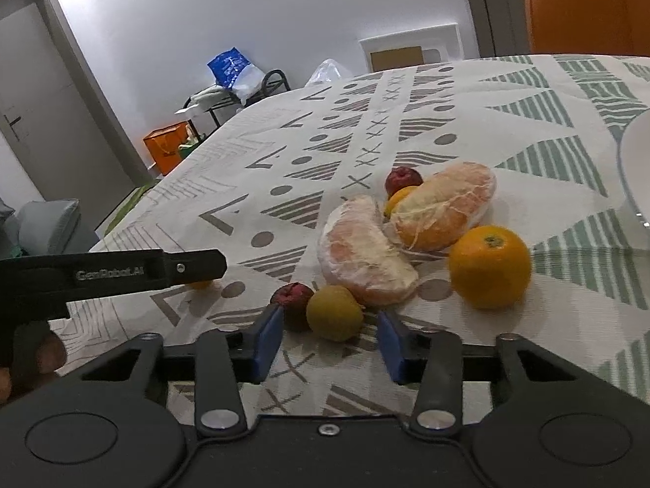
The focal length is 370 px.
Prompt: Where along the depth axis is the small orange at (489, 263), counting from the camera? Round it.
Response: 6 inches

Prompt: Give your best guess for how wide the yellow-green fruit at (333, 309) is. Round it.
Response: 1 inch

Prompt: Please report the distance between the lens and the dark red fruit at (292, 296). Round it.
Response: 7 inches

